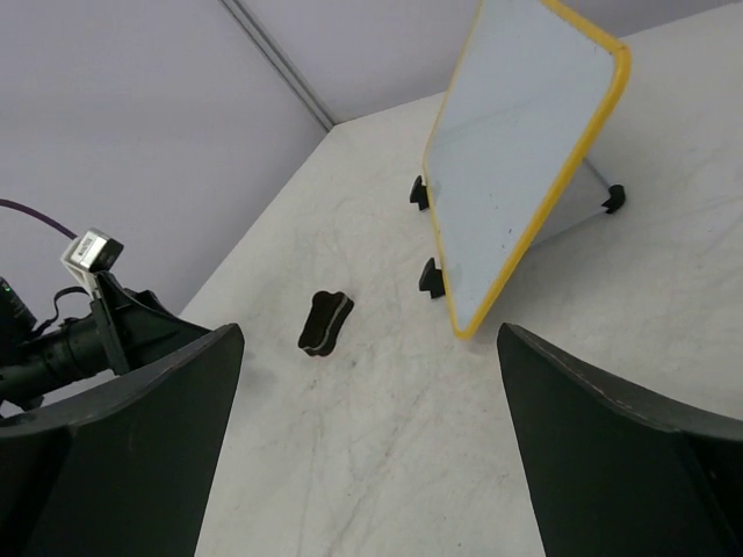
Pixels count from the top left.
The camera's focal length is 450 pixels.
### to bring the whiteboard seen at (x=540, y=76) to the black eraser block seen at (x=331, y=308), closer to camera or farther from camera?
Farther

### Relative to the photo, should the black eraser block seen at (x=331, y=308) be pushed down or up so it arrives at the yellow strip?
Up

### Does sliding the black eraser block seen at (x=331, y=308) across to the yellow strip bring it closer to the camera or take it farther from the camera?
Closer

